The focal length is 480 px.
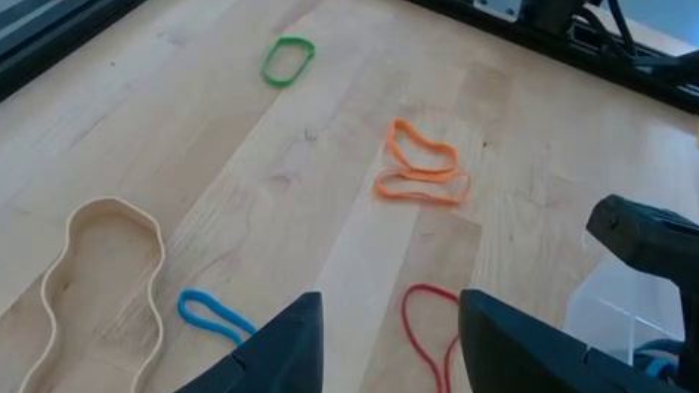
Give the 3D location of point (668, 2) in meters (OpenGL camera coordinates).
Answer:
(0.468, 0.284, -0.716)

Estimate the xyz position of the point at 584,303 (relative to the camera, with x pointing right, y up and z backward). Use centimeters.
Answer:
(15.5, -7.1, -31.2)

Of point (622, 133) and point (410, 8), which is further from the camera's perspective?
point (410, 8)

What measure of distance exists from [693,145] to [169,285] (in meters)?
0.52

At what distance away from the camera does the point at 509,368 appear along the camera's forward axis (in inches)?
3.10

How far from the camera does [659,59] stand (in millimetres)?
524

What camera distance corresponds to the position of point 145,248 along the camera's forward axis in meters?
0.29

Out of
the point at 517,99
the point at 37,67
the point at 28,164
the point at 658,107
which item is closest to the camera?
the point at 28,164

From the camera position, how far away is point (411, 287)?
0.31 m

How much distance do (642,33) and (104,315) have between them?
2.236ft

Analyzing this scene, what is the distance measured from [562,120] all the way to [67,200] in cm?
42.6

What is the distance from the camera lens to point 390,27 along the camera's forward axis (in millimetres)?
509

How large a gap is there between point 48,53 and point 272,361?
39.0 centimetres

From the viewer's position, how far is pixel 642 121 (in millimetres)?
498

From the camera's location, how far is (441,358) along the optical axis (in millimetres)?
283

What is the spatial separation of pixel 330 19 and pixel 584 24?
0.966 ft

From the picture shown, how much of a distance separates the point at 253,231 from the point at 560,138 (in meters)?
0.30

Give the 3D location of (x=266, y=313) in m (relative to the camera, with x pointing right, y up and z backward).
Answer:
(-0.049, -0.069, -0.277)

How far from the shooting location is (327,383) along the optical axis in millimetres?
259

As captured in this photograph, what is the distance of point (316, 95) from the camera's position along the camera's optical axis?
1.355 ft

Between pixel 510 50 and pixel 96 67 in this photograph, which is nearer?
pixel 96 67

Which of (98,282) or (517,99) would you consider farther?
(517,99)

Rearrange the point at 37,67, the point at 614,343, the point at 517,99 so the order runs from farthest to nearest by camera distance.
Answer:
1. the point at 517,99
2. the point at 37,67
3. the point at 614,343
